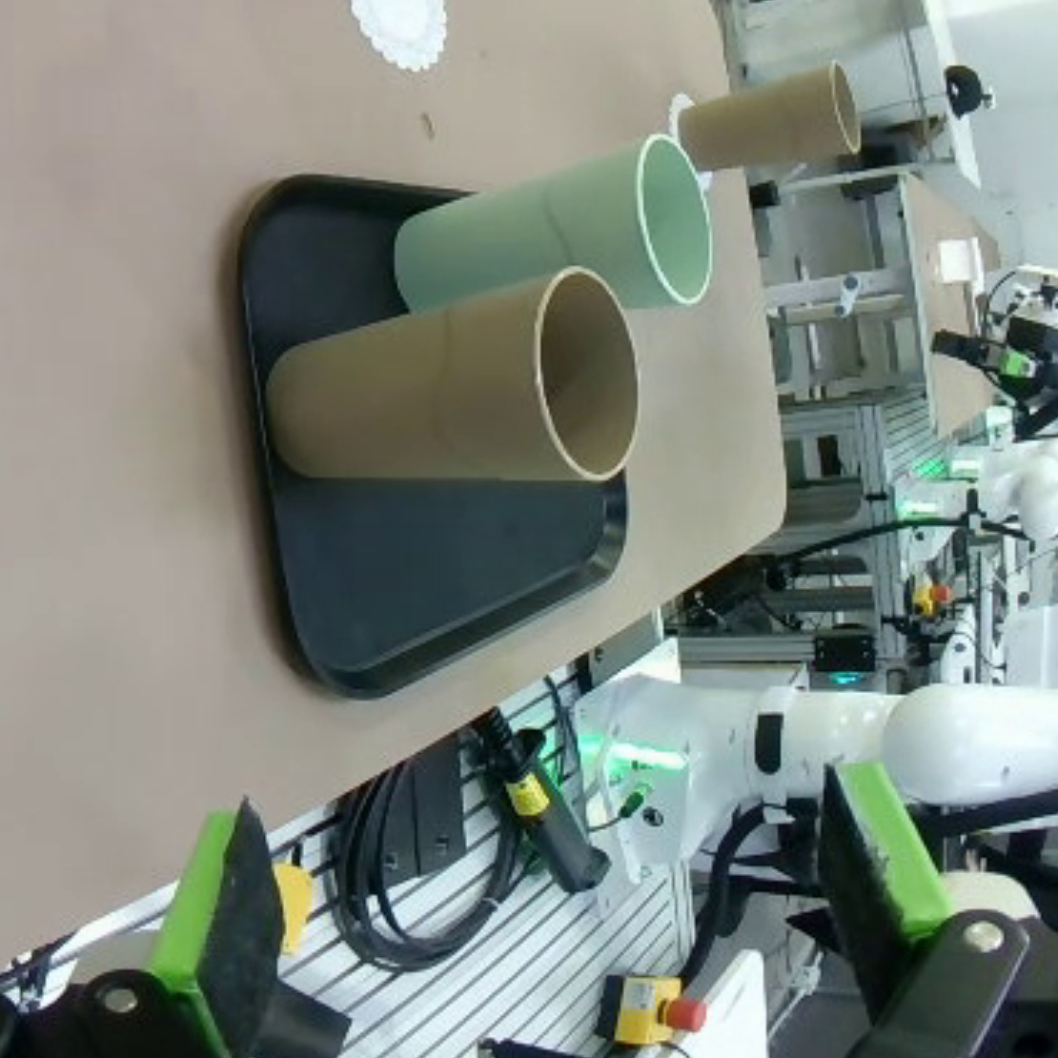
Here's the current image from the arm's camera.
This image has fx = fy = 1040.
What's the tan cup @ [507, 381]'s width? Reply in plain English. 0.072 meters, roughly.
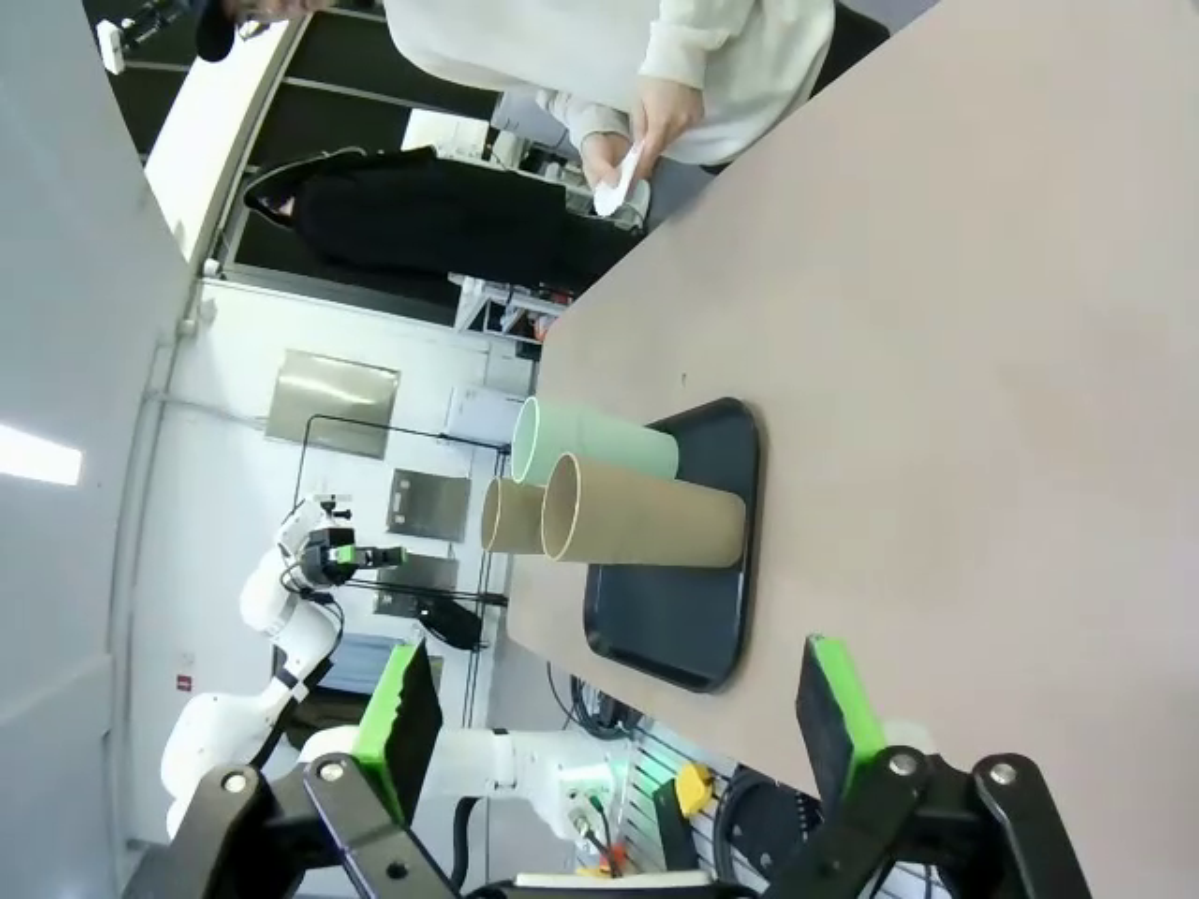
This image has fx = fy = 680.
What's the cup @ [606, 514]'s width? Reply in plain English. 0.067 meters, roughly.
